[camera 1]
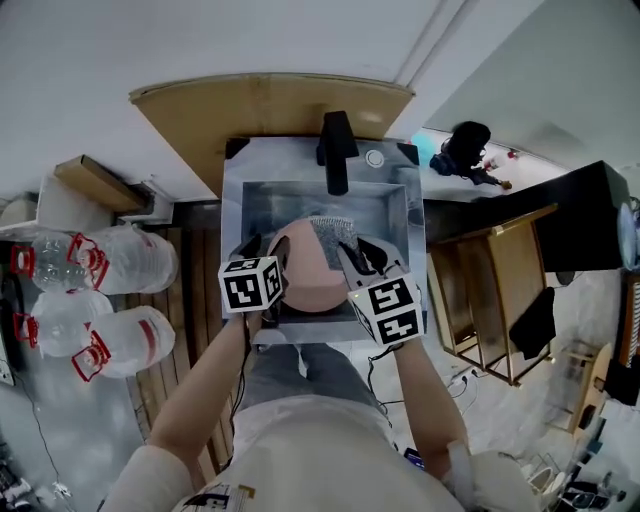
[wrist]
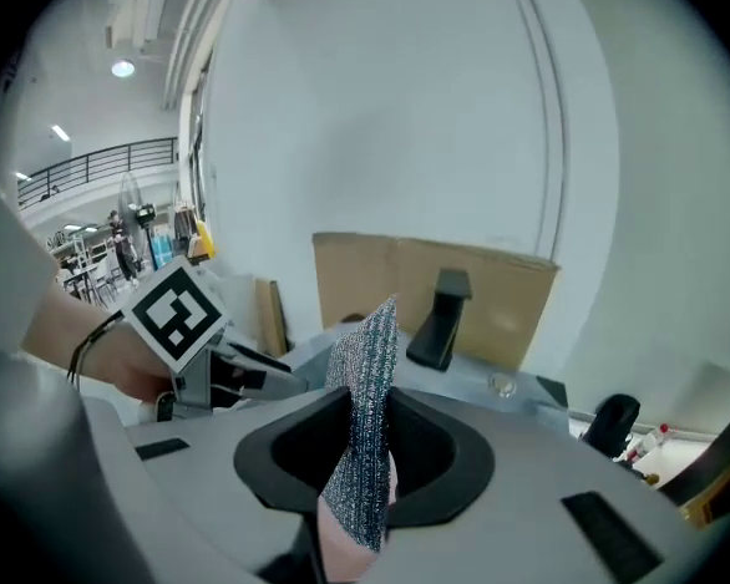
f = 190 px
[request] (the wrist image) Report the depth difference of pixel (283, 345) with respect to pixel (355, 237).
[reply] The front-to-back separation from pixel (355, 237) back to pixel (283, 345) is 48.8 centimetres.
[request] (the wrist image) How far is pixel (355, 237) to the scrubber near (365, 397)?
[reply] The distance separating pixel (355, 237) and the scrubber near (365, 397) is roughly 40.5 centimetres.
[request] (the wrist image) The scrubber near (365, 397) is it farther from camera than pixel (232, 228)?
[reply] No
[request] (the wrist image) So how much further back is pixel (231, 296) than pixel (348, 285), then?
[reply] Seen from the camera, pixel (231, 296) lies further off than pixel (348, 285) by about 34.3 centimetres.
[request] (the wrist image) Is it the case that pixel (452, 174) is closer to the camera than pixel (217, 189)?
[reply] Yes
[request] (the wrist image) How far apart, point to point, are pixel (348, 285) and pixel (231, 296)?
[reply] The distance from pixel (348, 285) to pixel (231, 296) is 72.4 centimetres.
